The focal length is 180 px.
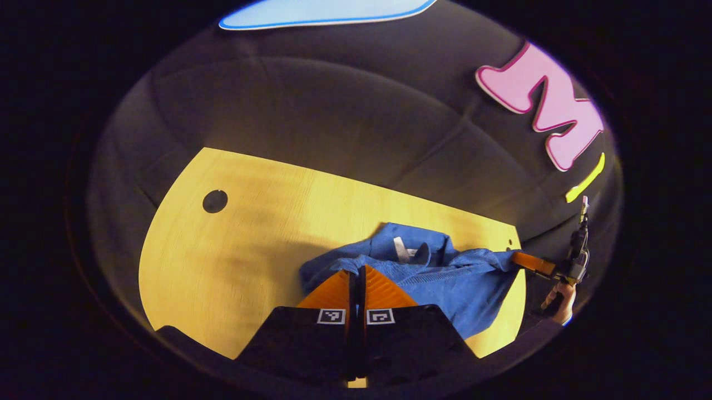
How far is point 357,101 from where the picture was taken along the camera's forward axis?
20.3 cm

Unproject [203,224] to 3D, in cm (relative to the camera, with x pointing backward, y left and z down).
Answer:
(-25.7, 30.1, 4.5)

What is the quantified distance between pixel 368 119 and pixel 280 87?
14.0 cm

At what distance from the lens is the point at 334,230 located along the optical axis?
1.076 feet

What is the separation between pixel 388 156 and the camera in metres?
0.300

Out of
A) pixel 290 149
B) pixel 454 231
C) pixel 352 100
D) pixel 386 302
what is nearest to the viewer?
pixel 386 302

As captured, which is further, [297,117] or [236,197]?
[236,197]

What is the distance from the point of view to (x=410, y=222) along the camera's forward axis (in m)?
0.379

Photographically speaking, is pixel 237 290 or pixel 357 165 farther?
pixel 357 165

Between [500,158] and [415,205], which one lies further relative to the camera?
[415,205]

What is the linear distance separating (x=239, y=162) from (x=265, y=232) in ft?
0.687

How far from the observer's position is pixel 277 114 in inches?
8.90

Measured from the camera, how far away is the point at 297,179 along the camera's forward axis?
0.364 m

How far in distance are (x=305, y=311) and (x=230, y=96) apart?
332 mm

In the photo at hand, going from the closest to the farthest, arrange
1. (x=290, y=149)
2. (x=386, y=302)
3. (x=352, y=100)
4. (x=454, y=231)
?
(x=386, y=302)
(x=352, y=100)
(x=290, y=149)
(x=454, y=231)

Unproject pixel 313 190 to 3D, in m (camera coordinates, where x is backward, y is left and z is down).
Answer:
(-0.363, 0.087, -0.033)

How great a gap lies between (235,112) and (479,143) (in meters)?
0.420

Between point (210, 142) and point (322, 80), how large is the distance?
314 millimetres

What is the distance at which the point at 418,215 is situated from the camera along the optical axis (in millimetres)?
394

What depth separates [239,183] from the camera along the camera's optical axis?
32.5cm

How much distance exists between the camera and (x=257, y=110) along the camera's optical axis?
0.216 meters

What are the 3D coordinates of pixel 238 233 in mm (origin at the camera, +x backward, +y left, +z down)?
(-275, 217, 60)

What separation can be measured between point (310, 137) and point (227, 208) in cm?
22.8
